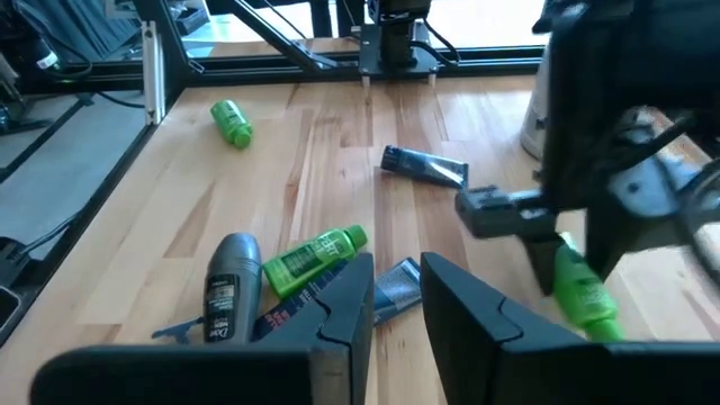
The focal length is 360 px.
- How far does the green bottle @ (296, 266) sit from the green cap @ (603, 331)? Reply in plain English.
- The distance is about 24.2 cm.
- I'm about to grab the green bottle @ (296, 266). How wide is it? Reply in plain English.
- Something like 3.0 cm.
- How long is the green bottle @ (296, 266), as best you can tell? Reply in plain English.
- I'd put the green bottle @ (296, 266) at 9.7 cm.
